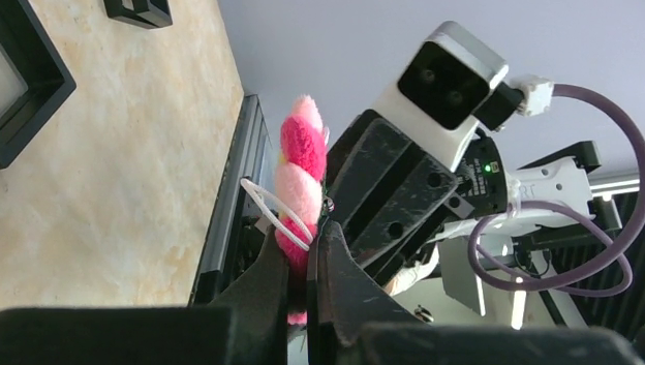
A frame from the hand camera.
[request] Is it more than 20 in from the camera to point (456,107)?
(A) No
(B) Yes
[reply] A
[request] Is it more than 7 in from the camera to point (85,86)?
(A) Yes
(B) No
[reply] A
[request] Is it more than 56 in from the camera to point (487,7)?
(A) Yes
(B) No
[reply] B
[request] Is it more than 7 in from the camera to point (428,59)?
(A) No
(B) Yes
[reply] B
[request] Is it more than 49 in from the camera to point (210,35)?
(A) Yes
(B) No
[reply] B
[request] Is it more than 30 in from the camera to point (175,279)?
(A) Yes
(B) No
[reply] B
